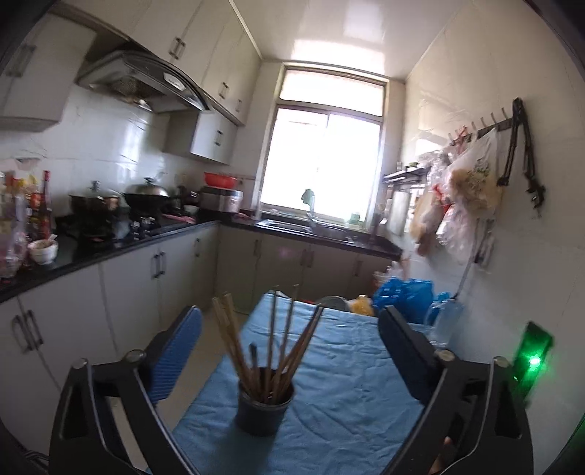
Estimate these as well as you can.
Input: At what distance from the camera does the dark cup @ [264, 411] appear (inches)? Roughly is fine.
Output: Approximately 9 inches
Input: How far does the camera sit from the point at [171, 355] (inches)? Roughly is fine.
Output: Approximately 3 inches
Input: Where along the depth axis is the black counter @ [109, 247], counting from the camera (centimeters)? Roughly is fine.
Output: Approximately 69 centimeters
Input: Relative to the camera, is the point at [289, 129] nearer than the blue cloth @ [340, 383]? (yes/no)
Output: No
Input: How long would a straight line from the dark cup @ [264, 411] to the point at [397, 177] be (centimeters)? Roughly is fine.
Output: Approximately 178 centimeters
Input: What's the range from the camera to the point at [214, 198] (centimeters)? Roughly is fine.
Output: Approximately 167 centimeters
